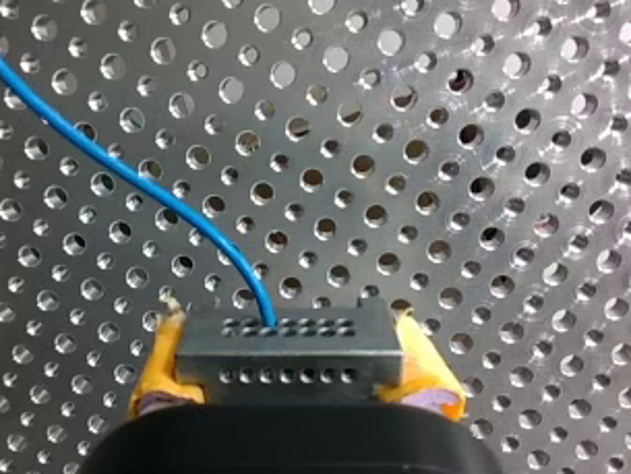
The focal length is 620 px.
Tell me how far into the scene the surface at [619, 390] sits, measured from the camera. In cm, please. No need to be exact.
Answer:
Seen from the camera, the surface at [619, 390] lies at a depth of 26 cm.
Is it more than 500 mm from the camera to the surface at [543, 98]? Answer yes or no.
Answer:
no
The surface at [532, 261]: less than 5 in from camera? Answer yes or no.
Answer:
no
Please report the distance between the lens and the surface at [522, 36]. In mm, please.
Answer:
The camera is separated from the surface at [522, 36] by 226 mm.
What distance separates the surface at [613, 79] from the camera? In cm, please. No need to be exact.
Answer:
Relative to the camera, the surface at [613, 79] sits at a depth of 23 cm.
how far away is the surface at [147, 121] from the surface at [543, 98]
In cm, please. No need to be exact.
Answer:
Measured point to point, the surface at [543, 98] and the surface at [147, 121] are 15 cm apart.
